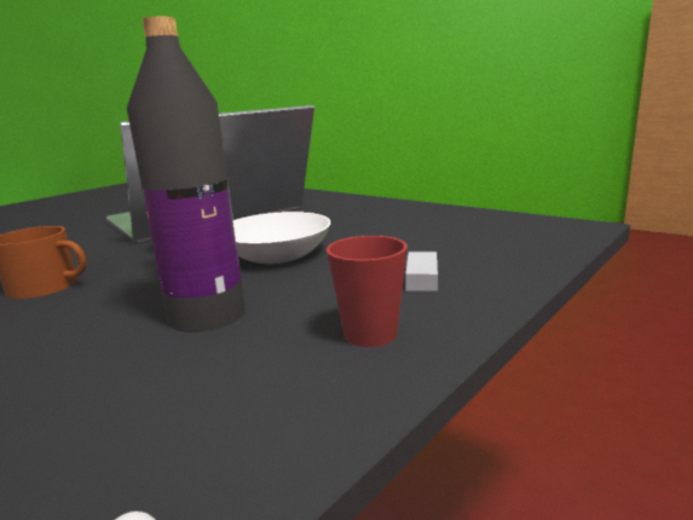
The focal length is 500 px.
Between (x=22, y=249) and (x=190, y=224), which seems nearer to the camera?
(x=190, y=224)

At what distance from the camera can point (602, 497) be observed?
3.919ft

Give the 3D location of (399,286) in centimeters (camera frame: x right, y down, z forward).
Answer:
(5.0, 2.4, 46.7)

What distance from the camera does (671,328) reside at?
1.950 meters

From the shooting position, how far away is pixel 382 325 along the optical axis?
0.470 meters

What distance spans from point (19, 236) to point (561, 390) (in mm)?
1541

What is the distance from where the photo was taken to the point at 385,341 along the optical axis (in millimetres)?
480

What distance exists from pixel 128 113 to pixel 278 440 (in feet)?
1.099

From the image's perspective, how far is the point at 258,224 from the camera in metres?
0.816

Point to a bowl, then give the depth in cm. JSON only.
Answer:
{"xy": [279, 231], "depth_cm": 81.9}

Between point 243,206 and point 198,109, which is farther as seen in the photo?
point 243,206

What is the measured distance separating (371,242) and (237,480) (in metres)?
0.265

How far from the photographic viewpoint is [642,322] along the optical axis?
2.009 m

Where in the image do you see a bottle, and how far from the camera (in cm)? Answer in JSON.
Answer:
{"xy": [184, 185], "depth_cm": 47.9}

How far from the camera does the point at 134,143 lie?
1.573 ft

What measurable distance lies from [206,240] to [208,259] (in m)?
0.021

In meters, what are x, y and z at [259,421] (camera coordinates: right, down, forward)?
(-0.067, 0.124, 0.379)

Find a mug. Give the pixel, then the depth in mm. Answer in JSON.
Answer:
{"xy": [36, 261], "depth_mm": 644}

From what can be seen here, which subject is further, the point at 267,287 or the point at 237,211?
the point at 237,211

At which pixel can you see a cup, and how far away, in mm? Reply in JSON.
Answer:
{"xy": [368, 287], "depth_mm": 449}

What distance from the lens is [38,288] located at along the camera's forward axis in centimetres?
65.2
